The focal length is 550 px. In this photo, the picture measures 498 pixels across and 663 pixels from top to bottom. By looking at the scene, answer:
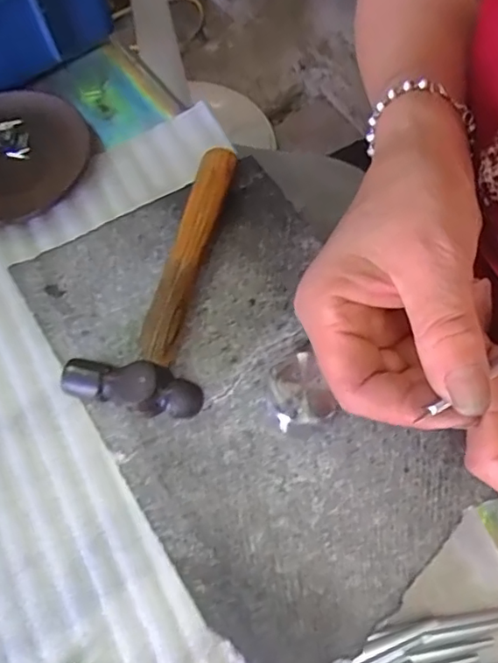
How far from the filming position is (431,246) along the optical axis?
0.195m

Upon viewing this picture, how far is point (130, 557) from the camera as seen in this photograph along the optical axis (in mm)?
282

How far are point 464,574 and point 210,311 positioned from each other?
190 millimetres

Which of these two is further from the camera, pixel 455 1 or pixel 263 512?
pixel 455 1

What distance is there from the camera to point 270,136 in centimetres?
113.4

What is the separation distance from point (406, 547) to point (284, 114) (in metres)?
1.137

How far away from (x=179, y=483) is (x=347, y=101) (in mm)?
1084

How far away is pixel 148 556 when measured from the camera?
11.10 inches

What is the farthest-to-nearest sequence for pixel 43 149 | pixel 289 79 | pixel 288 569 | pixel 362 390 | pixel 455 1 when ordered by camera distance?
pixel 289 79, pixel 43 149, pixel 455 1, pixel 288 569, pixel 362 390

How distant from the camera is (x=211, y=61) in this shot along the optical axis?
51.32 inches

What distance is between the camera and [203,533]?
23.3cm

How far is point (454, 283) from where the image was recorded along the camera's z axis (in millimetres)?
190

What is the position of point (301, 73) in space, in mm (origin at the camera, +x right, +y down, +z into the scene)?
(108, -521, 1192)

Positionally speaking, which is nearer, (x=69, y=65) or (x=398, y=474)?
(x=398, y=474)

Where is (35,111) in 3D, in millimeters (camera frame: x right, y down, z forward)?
(-158, -160, 426)

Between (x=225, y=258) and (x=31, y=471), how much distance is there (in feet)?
0.531

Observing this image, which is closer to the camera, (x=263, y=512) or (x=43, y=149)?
(x=263, y=512)

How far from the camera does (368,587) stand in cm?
22.1

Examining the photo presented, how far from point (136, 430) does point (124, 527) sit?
70mm

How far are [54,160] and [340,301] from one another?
0.292 meters

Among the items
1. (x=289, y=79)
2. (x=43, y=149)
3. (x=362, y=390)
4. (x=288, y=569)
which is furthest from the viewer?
(x=289, y=79)

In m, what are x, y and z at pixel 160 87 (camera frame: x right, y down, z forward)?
(-0.069, -0.190, 0.456)

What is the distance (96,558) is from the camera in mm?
282
